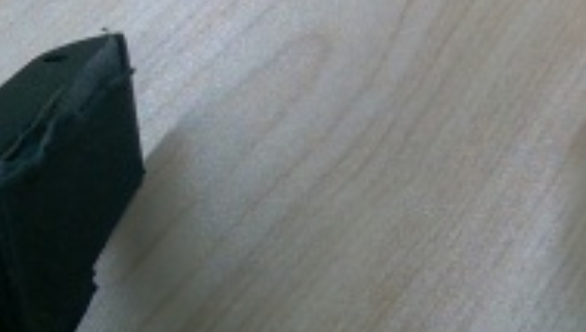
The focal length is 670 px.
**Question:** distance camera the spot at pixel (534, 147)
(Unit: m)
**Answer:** 0.100 metres.

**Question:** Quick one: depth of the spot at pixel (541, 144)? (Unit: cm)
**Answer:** 10.0 centimetres.

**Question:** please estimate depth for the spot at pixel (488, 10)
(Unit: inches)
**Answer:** 4.3 inches.

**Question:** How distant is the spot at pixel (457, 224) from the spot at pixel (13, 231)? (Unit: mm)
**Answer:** 59 millimetres.

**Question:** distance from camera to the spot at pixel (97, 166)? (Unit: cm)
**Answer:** 8.1 centimetres.

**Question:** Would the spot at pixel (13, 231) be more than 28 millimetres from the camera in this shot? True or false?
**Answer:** True.

